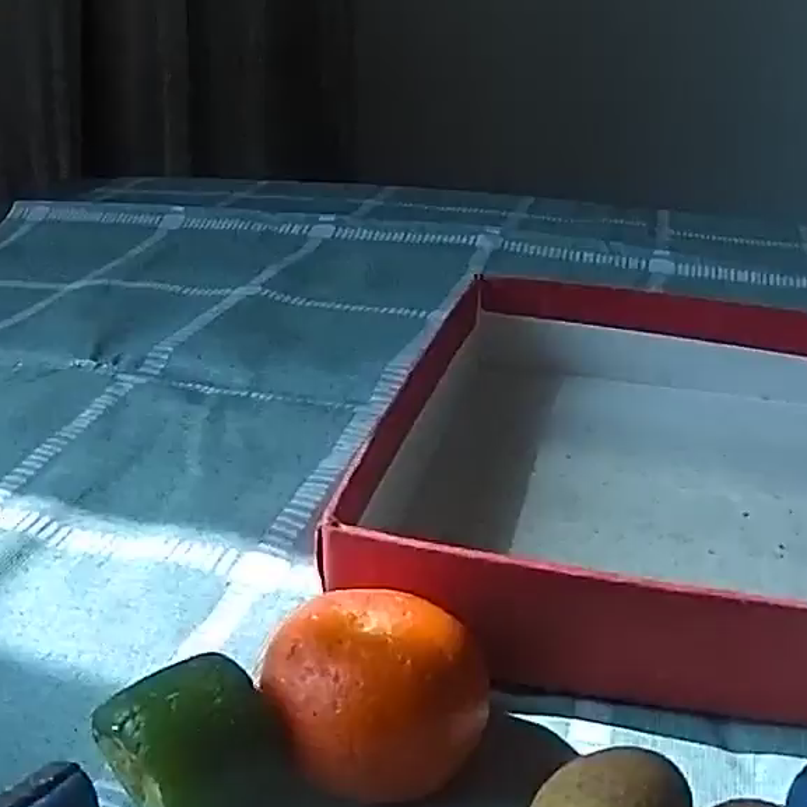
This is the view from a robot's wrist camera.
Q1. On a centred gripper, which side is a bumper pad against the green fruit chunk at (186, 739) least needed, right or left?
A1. Right

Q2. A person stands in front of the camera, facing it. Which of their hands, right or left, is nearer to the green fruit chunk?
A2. Right

